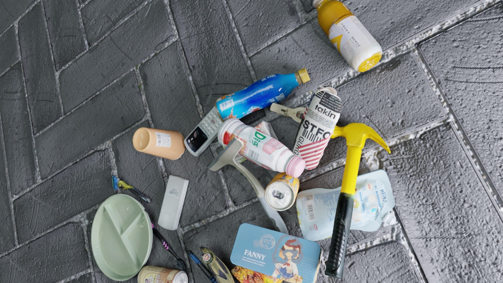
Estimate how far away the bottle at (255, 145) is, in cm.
74.5
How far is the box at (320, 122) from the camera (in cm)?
72.1
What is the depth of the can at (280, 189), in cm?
72.1
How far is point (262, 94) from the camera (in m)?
0.782
